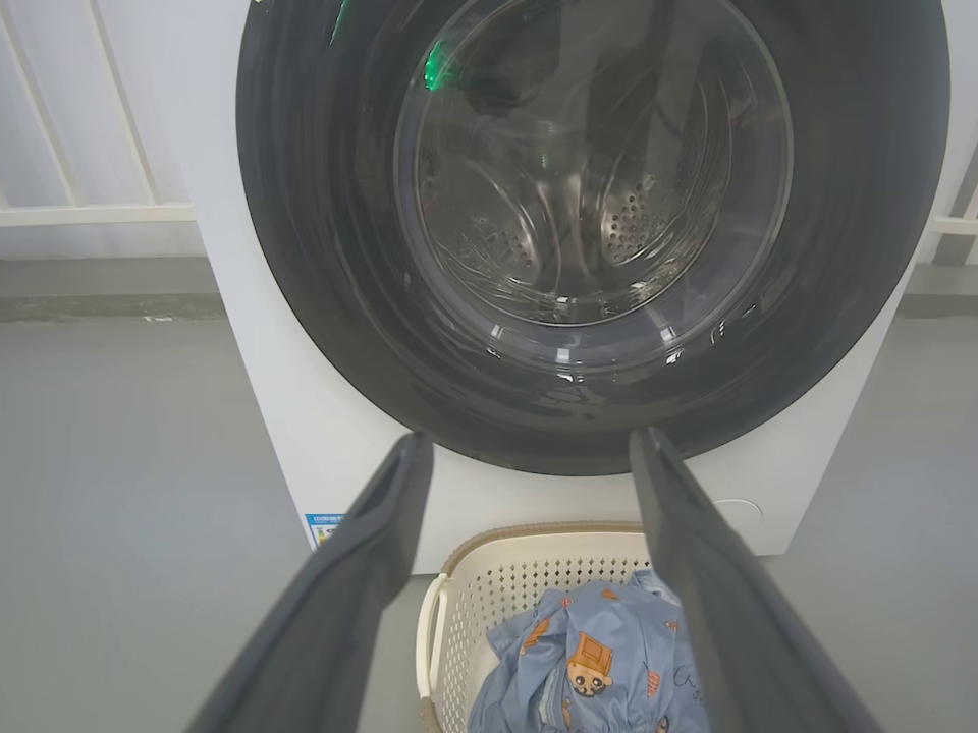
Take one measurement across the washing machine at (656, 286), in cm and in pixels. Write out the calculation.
Actual size ≈ 52.2 cm
Opposite edges: (219, 286), (904, 286)
Size in the image = 904 − 219 = 685 px
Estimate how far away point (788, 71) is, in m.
0.33
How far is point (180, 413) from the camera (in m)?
0.84
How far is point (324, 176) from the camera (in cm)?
33.8
